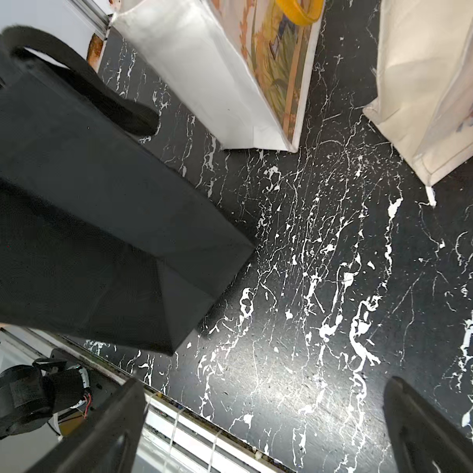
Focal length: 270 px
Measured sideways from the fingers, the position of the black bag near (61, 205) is 172 millimeters to the left.
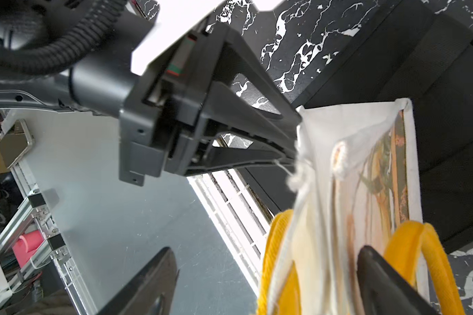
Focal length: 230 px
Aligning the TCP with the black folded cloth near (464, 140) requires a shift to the right.
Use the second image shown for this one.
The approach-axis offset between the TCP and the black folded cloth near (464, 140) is 166 millimeters.
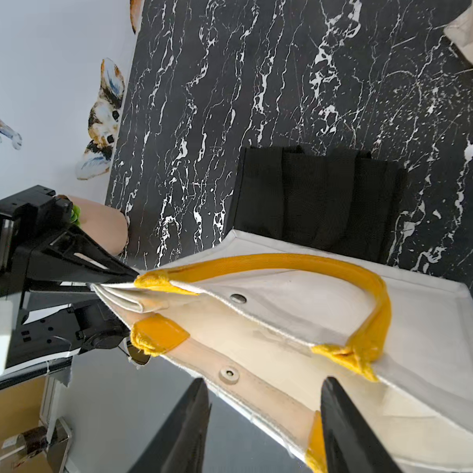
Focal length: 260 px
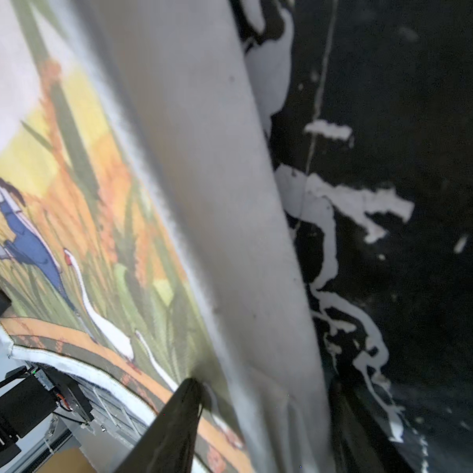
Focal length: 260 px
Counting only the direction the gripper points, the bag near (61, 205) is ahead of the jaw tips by 18 millimeters.
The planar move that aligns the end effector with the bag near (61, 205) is 66 millimeters to the left and 59 millimeters up.
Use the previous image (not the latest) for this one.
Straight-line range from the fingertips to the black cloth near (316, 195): 322 millimeters.
